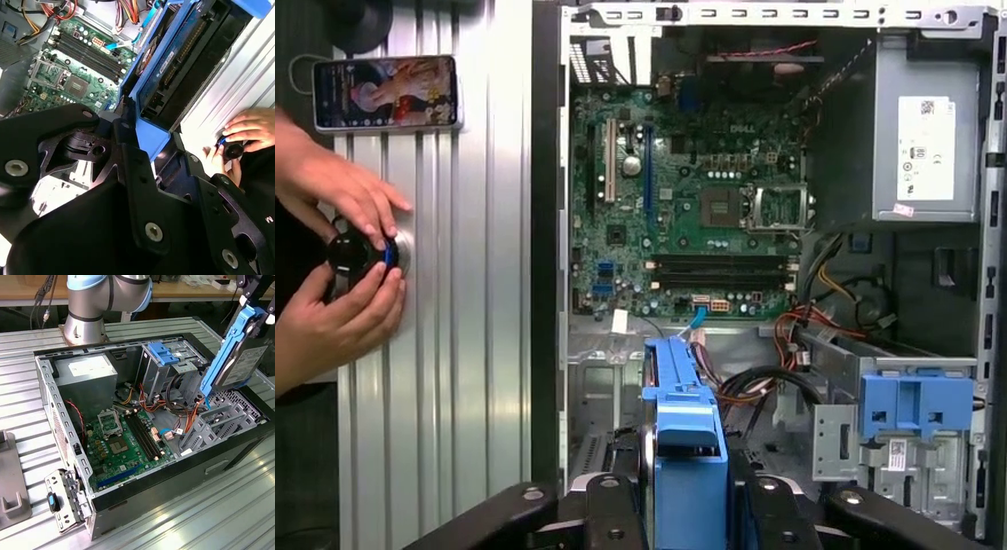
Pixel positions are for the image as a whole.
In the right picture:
What's the actual width across the phone near column 384, row 93?
Answer:
76 millimeters
From end to end, how long is the phone near column 384, row 93?
Answer:
164 millimeters
For my depth test, please say which of the blue carrier near column 685, row 443 and the phone near column 384, row 93 is the farther object.
Answer:
the phone
How far is the phone near column 384, row 93 from the blue carrier near column 685, row 443?
Answer:
529 millimeters
